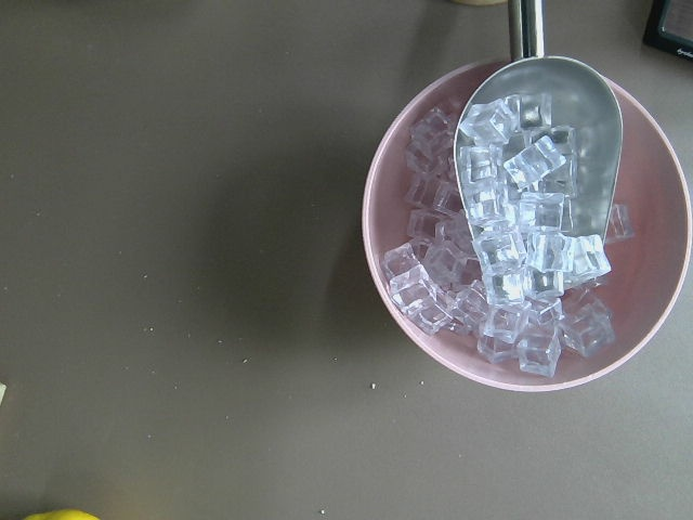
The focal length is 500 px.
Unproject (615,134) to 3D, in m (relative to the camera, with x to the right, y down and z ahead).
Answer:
(0.157, -0.072, 0.293)

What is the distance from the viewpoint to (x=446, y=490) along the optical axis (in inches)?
14.91

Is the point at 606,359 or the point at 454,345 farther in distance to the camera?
the point at 454,345

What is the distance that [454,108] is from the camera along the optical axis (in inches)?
12.67

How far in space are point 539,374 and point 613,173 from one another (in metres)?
0.129

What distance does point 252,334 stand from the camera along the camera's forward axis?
377mm

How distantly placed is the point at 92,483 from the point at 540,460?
1.098ft

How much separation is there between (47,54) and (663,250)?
0.457 metres

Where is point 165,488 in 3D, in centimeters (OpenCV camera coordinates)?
(-13.4, 16.9, 36.7)

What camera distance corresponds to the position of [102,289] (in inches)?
14.62

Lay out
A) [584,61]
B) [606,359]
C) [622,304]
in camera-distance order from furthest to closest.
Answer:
[584,61] → [622,304] → [606,359]

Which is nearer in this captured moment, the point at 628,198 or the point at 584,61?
the point at 628,198

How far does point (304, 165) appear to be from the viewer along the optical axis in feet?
1.266

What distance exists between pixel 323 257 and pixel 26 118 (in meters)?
0.246

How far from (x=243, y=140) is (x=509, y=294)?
225 millimetres

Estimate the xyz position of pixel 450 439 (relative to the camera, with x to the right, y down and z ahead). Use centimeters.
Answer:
(7.8, 13.8, 38.1)

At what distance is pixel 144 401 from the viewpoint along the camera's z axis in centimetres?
36.9

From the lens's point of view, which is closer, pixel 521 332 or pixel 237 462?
pixel 521 332

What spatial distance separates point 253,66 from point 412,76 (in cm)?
12.4

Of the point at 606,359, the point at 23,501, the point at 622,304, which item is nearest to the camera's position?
the point at 606,359

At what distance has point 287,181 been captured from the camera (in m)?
0.384

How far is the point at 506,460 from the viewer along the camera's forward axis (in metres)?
0.383

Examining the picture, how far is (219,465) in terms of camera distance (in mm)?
370
